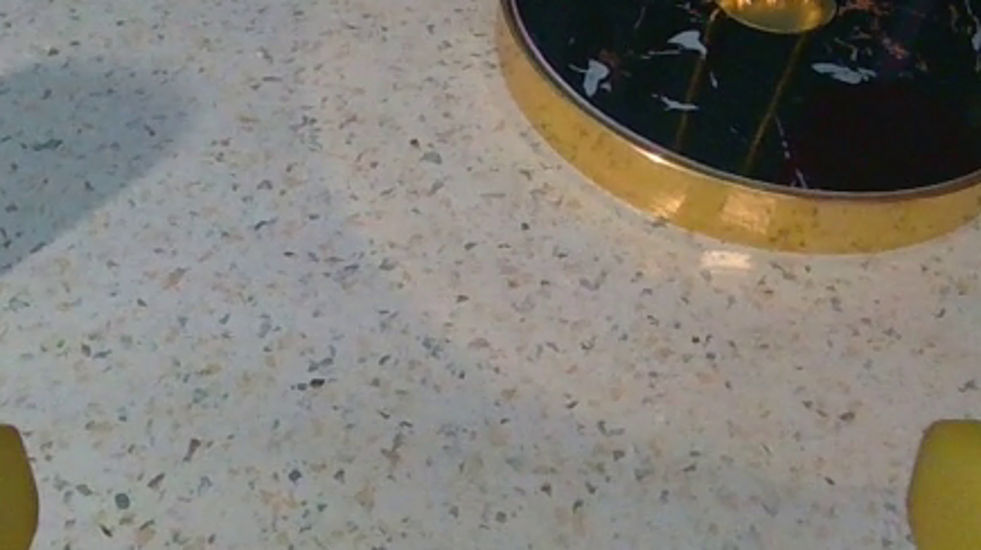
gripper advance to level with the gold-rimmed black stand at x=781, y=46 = 15.5 centimetres
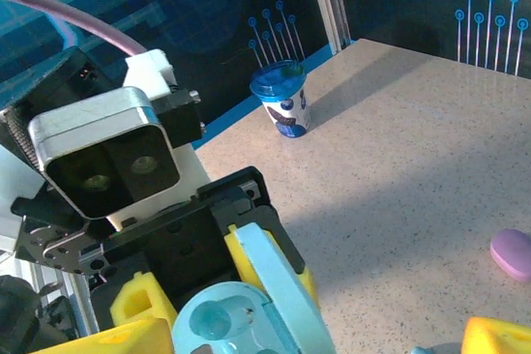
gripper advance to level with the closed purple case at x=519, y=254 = 25.3 centimetres
